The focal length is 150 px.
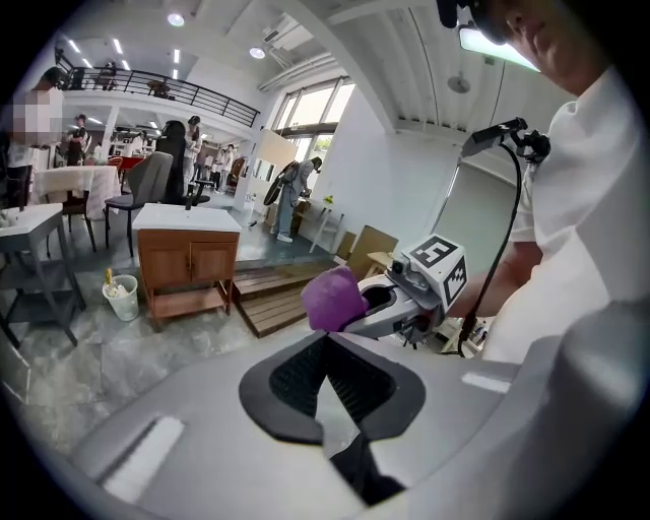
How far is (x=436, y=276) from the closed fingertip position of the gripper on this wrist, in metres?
0.132

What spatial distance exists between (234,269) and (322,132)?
13.836ft

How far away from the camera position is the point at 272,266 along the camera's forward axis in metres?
1.878

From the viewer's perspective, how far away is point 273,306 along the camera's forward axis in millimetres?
1414

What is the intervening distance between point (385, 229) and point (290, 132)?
176.52 inches

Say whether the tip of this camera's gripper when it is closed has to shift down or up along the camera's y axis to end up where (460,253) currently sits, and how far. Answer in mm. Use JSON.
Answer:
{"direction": "up", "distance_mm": 59}

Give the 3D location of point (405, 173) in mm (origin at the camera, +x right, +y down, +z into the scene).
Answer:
(1347, -1410, 2178)

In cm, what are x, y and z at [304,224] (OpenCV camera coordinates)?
(-45.4, -73.2, 333.5)

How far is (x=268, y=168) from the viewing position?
15.054 feet

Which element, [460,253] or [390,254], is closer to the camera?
[460,253]

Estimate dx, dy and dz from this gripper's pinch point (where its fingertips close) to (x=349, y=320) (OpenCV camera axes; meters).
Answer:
(0.022, 0.022, 0.064)

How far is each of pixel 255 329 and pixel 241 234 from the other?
1544 mm

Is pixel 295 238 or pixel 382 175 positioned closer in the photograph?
pixel 382 175

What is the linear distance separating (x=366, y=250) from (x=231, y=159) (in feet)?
17.616

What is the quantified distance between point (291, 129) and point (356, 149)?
303.4 centimetres

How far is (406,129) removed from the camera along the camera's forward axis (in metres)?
1.956

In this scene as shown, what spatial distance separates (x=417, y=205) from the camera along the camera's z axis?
84.07 inches

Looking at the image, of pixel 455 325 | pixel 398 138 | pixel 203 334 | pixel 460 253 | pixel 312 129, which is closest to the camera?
pixel 460 253

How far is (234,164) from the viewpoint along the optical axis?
16.129ft

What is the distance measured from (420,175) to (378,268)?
1.716 meters

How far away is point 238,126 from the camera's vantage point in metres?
4.518

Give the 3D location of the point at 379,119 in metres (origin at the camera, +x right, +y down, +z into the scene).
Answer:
(0.904, -2.293, 1.931)

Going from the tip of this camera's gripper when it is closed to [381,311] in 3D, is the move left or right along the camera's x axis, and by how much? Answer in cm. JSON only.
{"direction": "right", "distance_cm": 6.2}

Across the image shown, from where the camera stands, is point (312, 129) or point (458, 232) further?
point (312, 129)

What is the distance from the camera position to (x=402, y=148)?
7.022 ft

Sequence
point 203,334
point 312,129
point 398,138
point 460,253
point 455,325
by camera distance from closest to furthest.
point 460,253 → point 203,334 → point 455,325 → point 398,138 → point 312,129

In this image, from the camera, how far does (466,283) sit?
0.564ft
